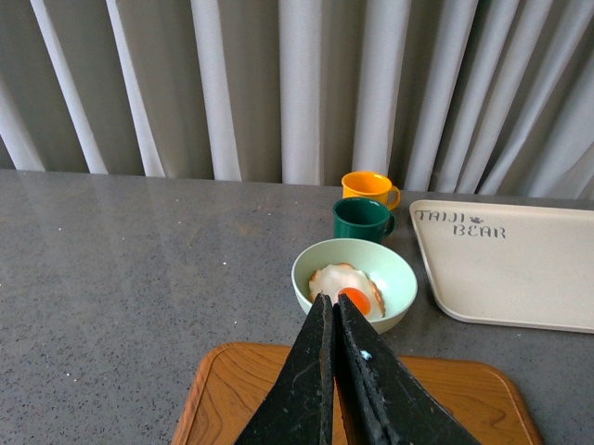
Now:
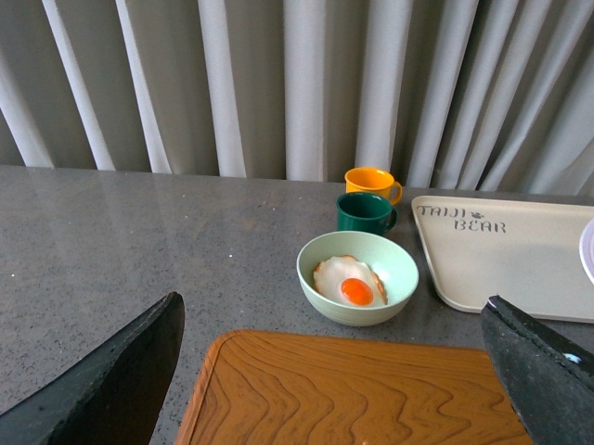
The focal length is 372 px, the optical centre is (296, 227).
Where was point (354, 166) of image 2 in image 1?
[351, 170]
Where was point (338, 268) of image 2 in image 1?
[334, 277]
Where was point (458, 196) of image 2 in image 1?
[458, 200]
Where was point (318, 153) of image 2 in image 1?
[315, 156]
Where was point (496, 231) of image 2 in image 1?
[495, 236]
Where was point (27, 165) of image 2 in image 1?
[17, 169]
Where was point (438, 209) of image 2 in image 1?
[437, 213]
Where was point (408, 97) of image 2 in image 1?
[406, 100]
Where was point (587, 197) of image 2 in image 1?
[587, 201]
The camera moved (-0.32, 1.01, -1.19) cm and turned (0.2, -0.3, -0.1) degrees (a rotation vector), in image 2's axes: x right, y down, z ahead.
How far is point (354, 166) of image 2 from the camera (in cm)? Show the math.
Match in image 1: (351, 170)
Lens distortion: small
Corrected for the turn = (351, 170) rotated by (-0.2, 0.3, 0.1) degrees = (353, 171)
Disparity in y = 171 - 166 = 5 px, too small to triangulate
Depth by eye ≈ 71.2 cm
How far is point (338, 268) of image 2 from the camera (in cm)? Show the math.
Match in image 1: (334, 277)
Lens distortion: small
Corrected for the turn = (334, 277) rotated by (-0.2, 0.3, 0.1) degrees = (336, 278)
Disparity in y = 278 - 268 = 10 px
Pixels from centre = 278 - 227 = 51 px
Depth = (focal length × move down - pixels from centre × move ahead) / disparity = (372 × 1.01 - 51 × (-1.19)) / 10 = (375.72 - (-60.69)) / 10 = 436.41 / 10 = 43.6 cm
